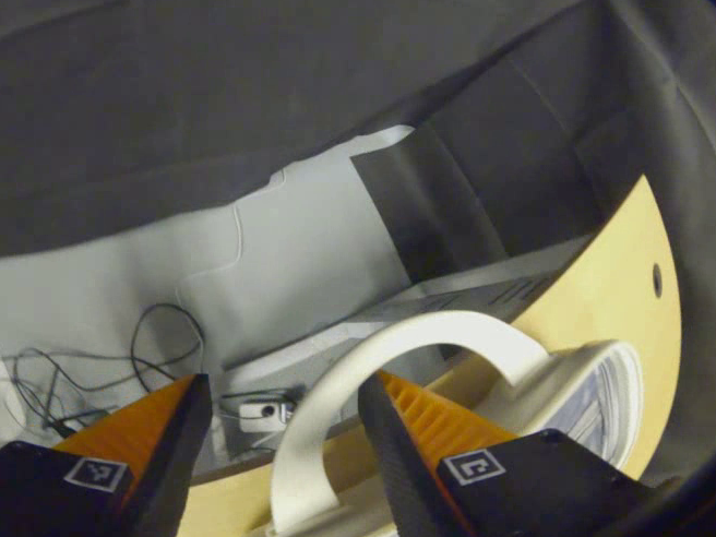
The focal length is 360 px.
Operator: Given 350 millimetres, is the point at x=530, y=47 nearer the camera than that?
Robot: No.
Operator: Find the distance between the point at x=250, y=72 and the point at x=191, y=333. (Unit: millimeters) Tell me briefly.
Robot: My estimate is 738 millimetres.
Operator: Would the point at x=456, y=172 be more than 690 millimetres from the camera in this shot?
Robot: Yes.
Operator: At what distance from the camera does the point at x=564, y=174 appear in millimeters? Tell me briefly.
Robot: I'd estimate 867 millimetres.
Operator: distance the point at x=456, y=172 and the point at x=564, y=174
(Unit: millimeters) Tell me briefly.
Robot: roughly 422 millimetres
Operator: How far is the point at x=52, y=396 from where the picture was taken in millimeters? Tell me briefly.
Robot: It's about 568 millimetres away.
